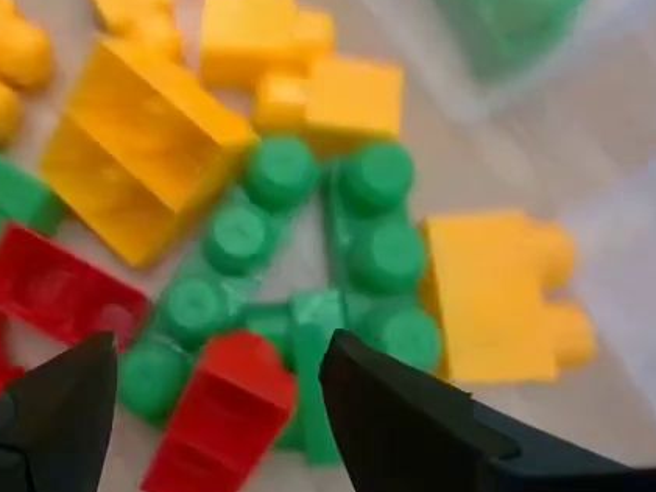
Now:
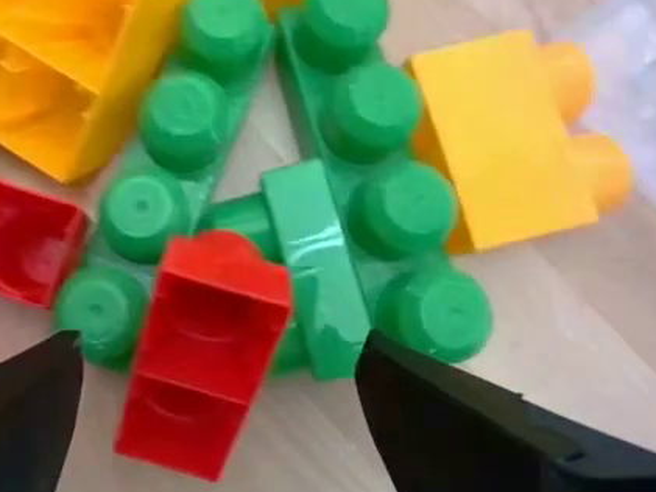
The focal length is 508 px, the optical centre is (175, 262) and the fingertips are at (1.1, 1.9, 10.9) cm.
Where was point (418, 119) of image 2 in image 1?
[422, 273]
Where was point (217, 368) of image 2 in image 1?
[230, 442]
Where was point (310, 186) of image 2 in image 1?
[327, 310]
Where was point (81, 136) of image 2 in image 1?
[156, 237]
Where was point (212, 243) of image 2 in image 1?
[242, 346]
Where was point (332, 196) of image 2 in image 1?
[344, 318]
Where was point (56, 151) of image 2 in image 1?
[134, 242]
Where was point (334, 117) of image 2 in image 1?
[356, 258]
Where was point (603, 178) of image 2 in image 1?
[564, 341]
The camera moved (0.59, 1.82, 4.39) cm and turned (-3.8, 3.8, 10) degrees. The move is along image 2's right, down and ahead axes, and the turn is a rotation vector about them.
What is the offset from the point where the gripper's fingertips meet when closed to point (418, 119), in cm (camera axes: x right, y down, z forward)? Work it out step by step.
Same point in image 1: (422, 273)
Lens distortion: small
With the camera's turn undone = (422, 273) rotated by (3.8, -3.8, -10) degrees = (378, 201)
Shift in y = 201 - 119 = 82 px
Pixels from centre = 201 - 262 = -61 px
Depth = (focal length * move down - pixels from centre * move ahead) / shift = (508 * 1.82 - (-61) * 4.39) / 82 = (924.56 - (-267.79)) / 82 = 1192.35 / 82 = 14.5 cm
Right of the camera = (x - centre x) * depth / focal length = (418 - 175) * 14.5 / 508 = 6.9 cm
Down from the camera = (y - centre y) * depth / focal length = (119 - 262) * 14.5 / 508 = -4.1 cm
Offset = (right, down, depth) - fingertips = (6.9, -4.1, 14.5) - (1.1, 1.9, 10.9) = (5.8, -6.0, 3.6) cm
Is that point where the fingertips would close? no
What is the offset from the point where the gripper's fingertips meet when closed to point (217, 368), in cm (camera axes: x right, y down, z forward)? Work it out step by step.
Same point in image 1: (230, 442)
Lens distortion: small
With the camera's turn undone = (230, 442) rotated by (3.8, -3.8, -10) degrees = (222, 395)
Shift in y = 395 - 368 = 27 px
Pixels from centre = 395 - 262 = 133 px
Depth = (focal length * move down - pixels from centre * move ahead) / shift = (508 * 1.82 - 133 * 4.39) / 27 = (924.56 - 583.87) / 27 = 340.69 / 27 = 12.6 cm
Right of the camera = (x - centre x) * depth / focal length = (217 - 175) * 12.6 / 508 = 1.0 cm
Down from the camera = (y - centre y) * depth / focal length = (368 - 262) * 12.6 / 508 = 2.6 cm
Offset = (right, down, depth) - fingertips = (1.0, 2.6, 12.6) - (1.1, 1.9, 10.9) = (-0.1, 0.7, 1.7) cm
Is that point where the fingertips would close? maybe
